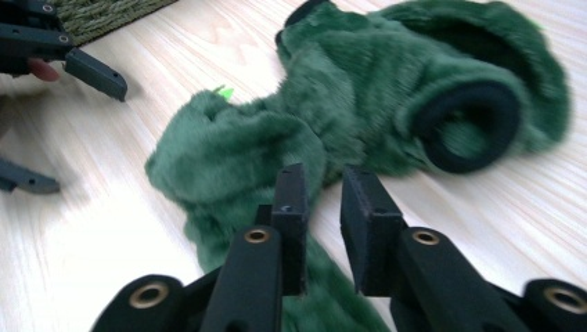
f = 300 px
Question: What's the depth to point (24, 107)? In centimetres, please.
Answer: About 24.0 centimetres

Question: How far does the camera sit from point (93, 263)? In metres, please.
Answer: About 0.169 metres

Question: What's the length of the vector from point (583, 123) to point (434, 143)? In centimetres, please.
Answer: About 11.6 centimetres

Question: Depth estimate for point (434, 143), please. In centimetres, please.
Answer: About 15.1 centimetres

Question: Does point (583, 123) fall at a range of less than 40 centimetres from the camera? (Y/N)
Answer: Y

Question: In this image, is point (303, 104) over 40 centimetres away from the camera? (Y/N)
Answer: N

